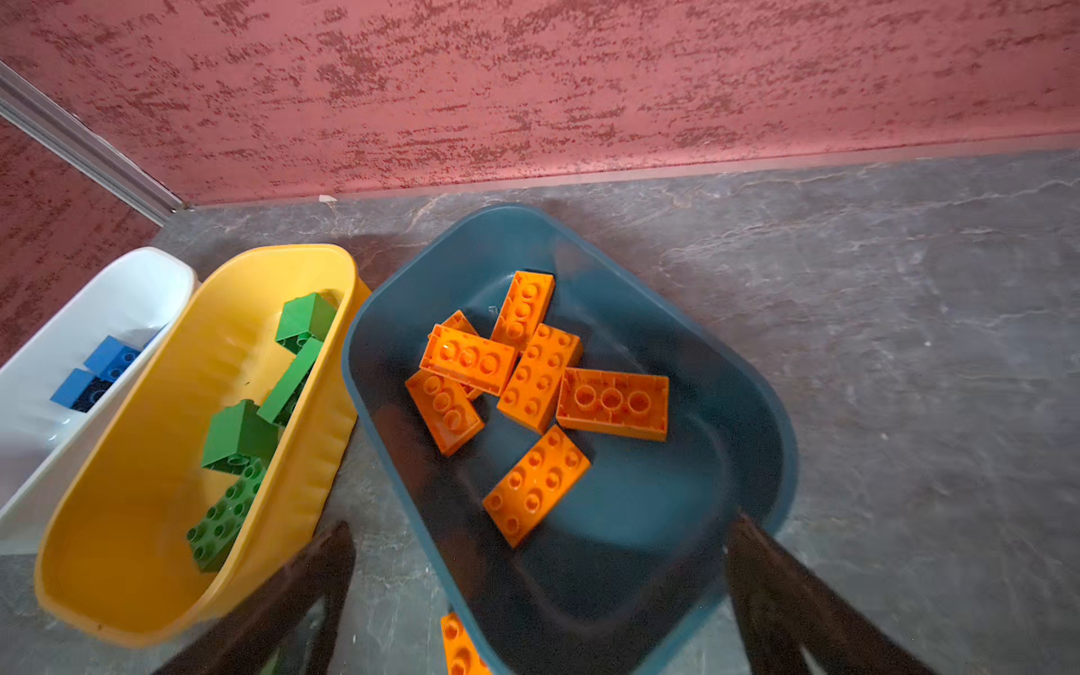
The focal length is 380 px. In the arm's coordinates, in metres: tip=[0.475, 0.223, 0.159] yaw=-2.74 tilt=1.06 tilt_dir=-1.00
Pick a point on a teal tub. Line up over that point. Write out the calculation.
Teal tub: at (642, 502)
Where the gripper would land: (602, 567)
Gap right in the image ≈ 0.027 m
Gap up in the image ≈ 0.030 m
Image right, in the arm's axes = (cos(yaw), sin(yaw)) = (cos(-2.74), sin(-2.74)) = (-0.920, -0.391)
Image up, in the arm's axes = (-sin(yaw), cos(yaw)) = (0.391, -0.920)
Move = gap right × image right + gap up × image up = 0.027 × (-0.920, -0.391) + 0.030 × (0.391, -0.920) = (-0.013, -0.038) m
Goal = tip + move = (0.475, 0.223) + (-0.013, -0.038) = (0.462, 0.185) m
Length of the move = √((-0.013)² + (-0.038)²) = 0.040 m
Lined up to begin with (within 0.02 m)? 0.040 ≥ 0.02, so no
